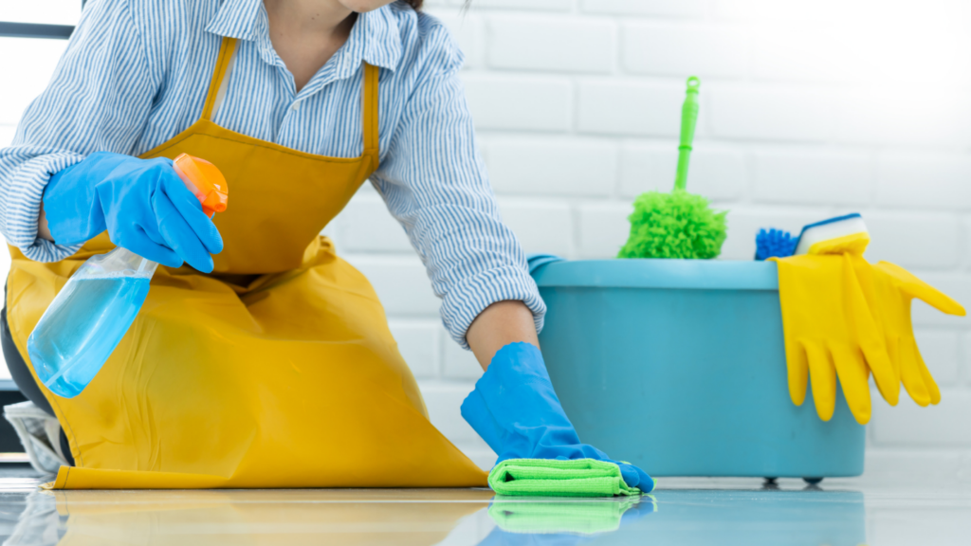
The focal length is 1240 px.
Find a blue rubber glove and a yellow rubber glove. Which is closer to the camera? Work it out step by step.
Blue rubber glove: at (529, 415), depth ≈ 133.1 cm
Yellow rubber glove: at (832, 336), depth ≈ 158.5 cm
Compare the depths: 133.1 < 158.5
Answer: blue rubber glove
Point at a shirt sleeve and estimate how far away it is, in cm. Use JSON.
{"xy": [452, 200], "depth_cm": 151.2}
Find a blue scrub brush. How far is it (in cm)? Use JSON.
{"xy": [815, 238], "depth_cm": 164.5}
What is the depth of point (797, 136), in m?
2.113
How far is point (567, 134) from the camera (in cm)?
207.0
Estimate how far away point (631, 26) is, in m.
2.082
